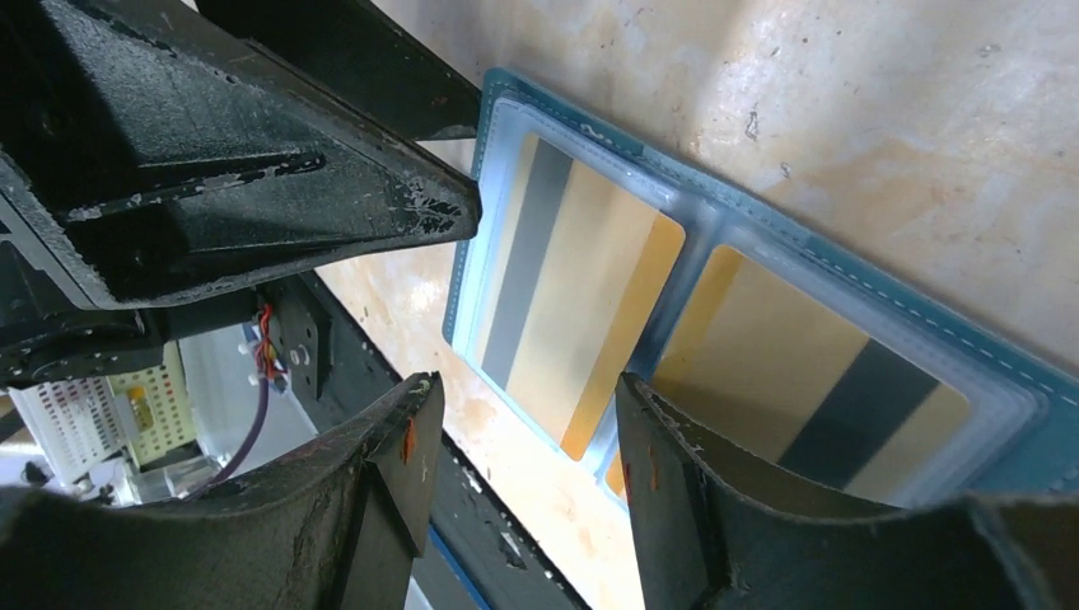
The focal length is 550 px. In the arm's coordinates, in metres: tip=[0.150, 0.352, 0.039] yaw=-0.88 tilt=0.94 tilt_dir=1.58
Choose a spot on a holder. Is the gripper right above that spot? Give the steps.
Holder: pixel (814, 243)
Where the gripper would land: (578, 362)
Error right in the picture: about 0.060 m
Error up in the picture: about 0.045 m
Picture right, in the arm's axes = (cos(yaw), sin(yaw)) = (cos(-0.88), sin(-0.88)) = (0.637, -0.771)
Picture up, in the arm's axes = (-sin(yaw), cos(yaw)) = (0.771, 0.637)
Move = error right * picture right + error up * picture up = 0.060 * (0.637, -0.771) + 0.045 * (0.771, 0.637) = (0.073, -0.018) m
Target = tip + move = (0.150, 0.352) + (0.073, -0.018) = (0.223, 0.334) m
Distance to move = sqrt(0.073^2 + (-0.018)^2) = 0.075 m
Lined up (within 0.02 m)? 0.075 >= 0.02, so no
